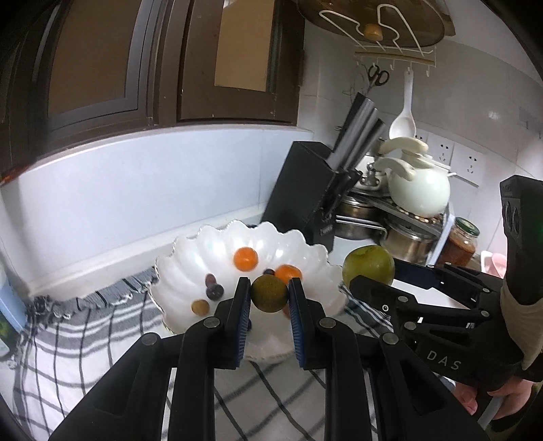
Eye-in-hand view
range to the spot at (435, 181): 31 cm
can see the small yellow-brown fruit: 1
the spot at (385, 100) depth (from camera): 40 cm
farther of the spot at (422, 269) and the small yellow fruit near (200, 307): the small yellow fruit near (200, 307)
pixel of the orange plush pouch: can't see any orange plush pouch
white scalloped bowl position in the image: (176, 271)
